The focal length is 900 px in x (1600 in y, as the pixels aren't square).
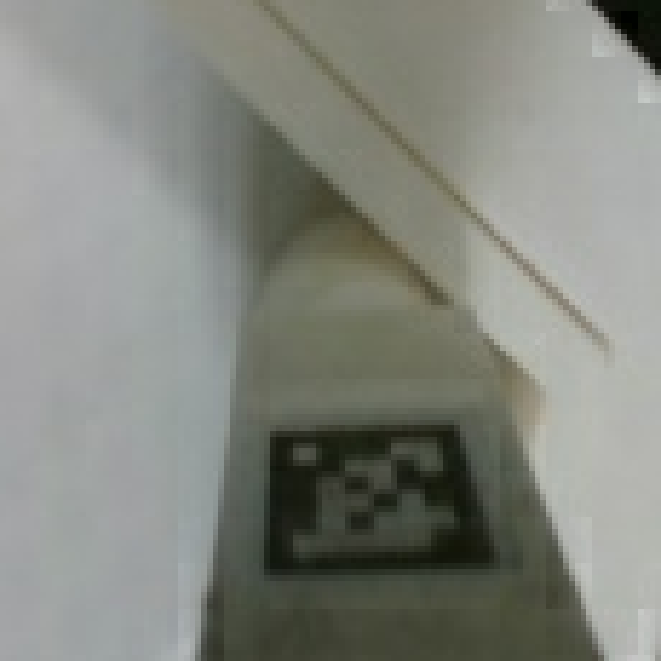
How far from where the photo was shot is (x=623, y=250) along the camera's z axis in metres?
0.12

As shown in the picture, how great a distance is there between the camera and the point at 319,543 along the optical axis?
0.07 m

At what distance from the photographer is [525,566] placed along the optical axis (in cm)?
7.2

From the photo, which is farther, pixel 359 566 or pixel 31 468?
pixel 31 468

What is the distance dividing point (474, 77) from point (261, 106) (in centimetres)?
2.7

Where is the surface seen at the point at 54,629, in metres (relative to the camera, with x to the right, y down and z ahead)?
(-0.046, 0.028, 0.150)

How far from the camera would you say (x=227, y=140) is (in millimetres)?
141

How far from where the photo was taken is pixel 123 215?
5.56 inches

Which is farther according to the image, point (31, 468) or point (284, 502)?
point (31, 468)

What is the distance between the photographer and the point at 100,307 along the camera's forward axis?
14.3 centimetres

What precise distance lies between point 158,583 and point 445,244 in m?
0.06

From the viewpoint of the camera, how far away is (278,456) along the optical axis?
0.272 feet

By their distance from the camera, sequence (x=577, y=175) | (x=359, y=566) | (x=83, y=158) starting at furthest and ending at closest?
(x=83, y=158) → (x=577, y=175) → (x=359, y=566)

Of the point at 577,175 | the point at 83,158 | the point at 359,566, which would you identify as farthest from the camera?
the point at 83,158

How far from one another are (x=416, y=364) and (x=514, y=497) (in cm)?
1.9

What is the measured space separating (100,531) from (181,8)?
0.06 meters

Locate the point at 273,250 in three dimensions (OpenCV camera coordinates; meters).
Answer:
(-0.009, -0.007, 0.144)

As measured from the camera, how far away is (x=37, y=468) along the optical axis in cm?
14.6

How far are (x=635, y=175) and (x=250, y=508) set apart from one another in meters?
0.07

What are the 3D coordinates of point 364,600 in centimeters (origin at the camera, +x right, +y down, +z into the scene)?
(0.3, 1.2, 6.9)

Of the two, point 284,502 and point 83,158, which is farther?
point 83,158

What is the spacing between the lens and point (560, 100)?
0.383ft
